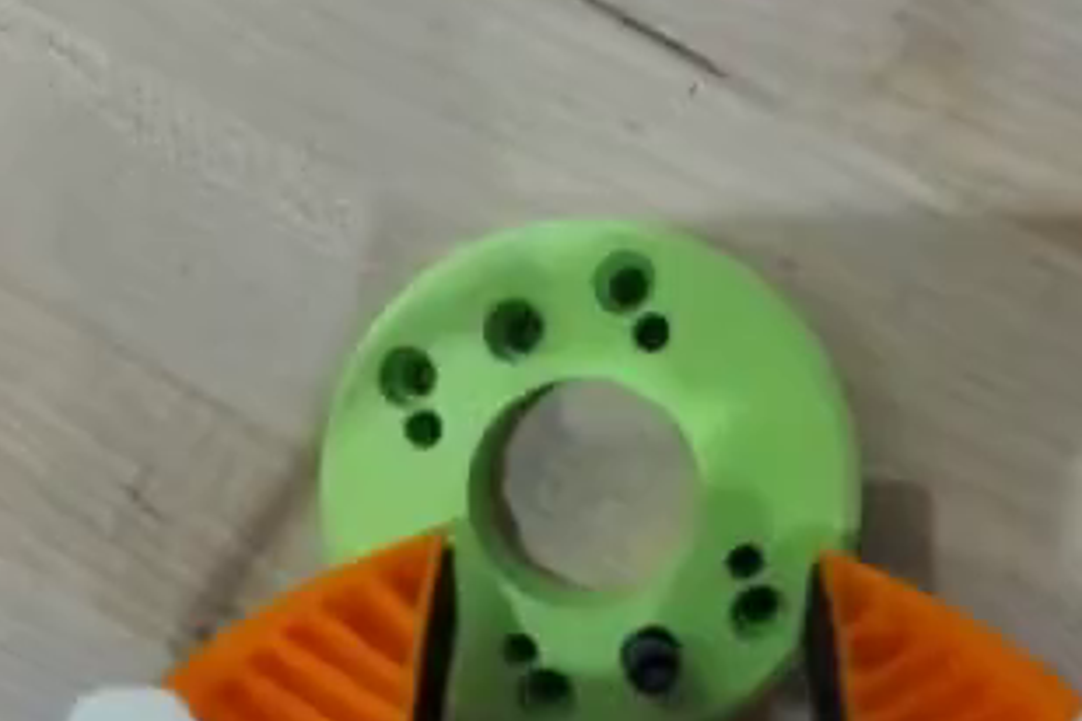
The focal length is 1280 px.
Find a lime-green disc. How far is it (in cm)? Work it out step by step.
Position in the image: (569, 302)
Opposite edges: (439, 266), (759, 695)
Apparent size = √((759 - 439)² + (695 - 266)²) = 535 px
Actual size ≈ 8.6 cm
Depth = focal length × actual size / apparent size = 1280 × 8.6 / 535 = 20.6 cm
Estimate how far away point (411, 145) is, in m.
0.220
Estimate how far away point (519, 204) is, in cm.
21.9
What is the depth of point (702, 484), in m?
0.204
